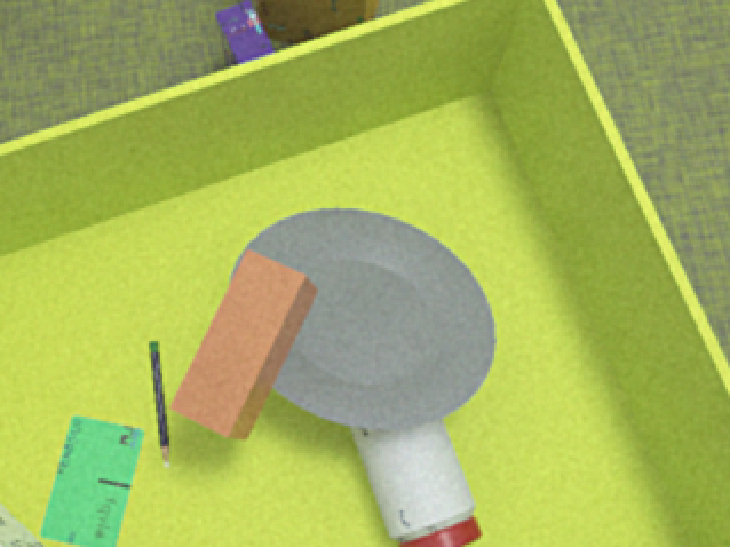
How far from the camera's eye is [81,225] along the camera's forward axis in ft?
2.369

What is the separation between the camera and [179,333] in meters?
0.715

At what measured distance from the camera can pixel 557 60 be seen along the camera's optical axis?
2.024 feet

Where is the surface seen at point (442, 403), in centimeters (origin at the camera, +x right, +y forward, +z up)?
(4.9, 63.1, -8.3)

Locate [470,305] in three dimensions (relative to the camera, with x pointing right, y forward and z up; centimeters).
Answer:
(7.3, 69.1, -2.2)

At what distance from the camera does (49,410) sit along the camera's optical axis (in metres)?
0.698

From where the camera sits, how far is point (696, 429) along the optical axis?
612 mm

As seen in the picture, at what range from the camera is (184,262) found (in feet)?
2.385

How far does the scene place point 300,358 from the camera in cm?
63.7

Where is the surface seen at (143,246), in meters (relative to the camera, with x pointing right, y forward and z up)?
(-0.166, 0.729, 0.021)

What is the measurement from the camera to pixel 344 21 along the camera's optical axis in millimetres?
716

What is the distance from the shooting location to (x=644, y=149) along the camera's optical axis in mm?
764
